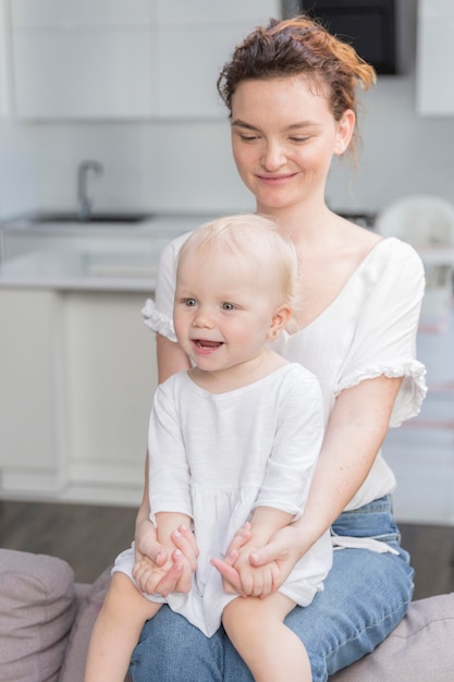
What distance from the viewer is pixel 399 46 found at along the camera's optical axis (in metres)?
4.90

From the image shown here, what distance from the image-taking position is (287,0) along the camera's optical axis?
471cm

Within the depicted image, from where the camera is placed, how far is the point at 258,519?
138 centimetres

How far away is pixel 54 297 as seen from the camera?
3.56m

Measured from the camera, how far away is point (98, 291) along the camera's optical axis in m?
3.62

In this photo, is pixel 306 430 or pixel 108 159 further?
pixel 108 159

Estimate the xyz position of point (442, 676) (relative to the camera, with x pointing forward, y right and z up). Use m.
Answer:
(1.52, 0.32, -0.49)

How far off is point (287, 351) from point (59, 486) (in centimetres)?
218

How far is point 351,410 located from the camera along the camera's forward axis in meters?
1.61

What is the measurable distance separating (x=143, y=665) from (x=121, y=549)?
192 centimetres

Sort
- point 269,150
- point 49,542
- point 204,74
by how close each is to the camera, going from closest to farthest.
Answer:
point 269,150 < point 49,542 < point 204,74

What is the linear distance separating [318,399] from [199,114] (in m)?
3.78

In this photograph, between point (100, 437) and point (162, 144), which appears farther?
point (162, 144)

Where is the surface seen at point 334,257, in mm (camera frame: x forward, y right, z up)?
(1744, 181, 140)

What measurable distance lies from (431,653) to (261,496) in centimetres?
39

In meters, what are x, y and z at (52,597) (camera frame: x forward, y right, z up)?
(1.72, -0.29, -0.42)

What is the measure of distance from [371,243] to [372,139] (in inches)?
143

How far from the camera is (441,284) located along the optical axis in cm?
415

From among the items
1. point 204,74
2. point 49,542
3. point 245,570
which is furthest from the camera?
point 204,74

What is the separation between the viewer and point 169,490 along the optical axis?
4.78 ft

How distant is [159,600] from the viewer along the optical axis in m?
1.41

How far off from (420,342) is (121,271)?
1.75 m
